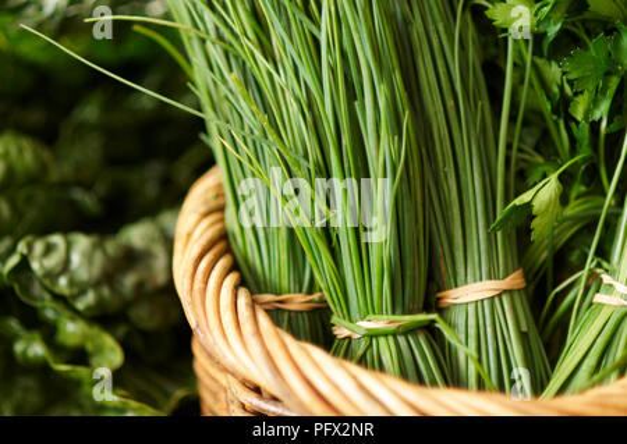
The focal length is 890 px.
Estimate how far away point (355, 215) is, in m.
0.288
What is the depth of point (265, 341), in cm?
27.6
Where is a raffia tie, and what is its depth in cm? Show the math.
Pixel: (481, 290)
Edges: (438, 301), (524, 279)
Apparent span = √((524 - 438)² + (301 - 279)²) = 89 px
Physical span ≈ 3.0 cm
Depth = focal length · physical span / apparent span = 890 · 3.0 / 89 = 30.0 cm
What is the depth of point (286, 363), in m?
0.267
